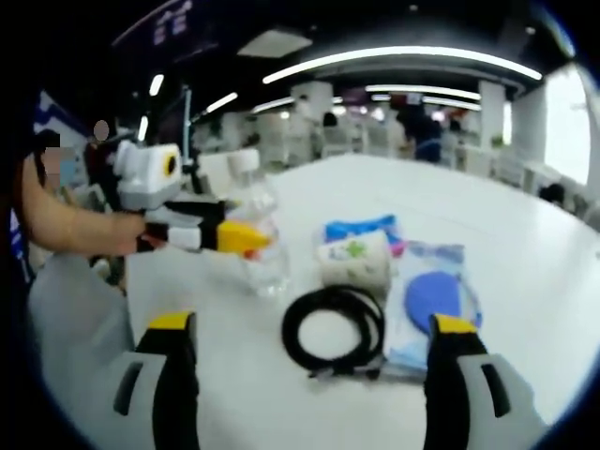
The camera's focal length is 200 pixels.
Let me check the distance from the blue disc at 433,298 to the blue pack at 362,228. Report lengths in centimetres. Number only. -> 16.1
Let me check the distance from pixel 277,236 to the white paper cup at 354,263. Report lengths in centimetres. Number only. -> 9.1
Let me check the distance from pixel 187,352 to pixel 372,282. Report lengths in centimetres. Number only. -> 19.7
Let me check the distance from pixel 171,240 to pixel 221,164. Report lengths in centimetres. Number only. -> 197.3
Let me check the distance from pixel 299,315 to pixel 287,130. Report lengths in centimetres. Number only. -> 330.3
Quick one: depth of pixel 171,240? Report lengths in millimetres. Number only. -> 159
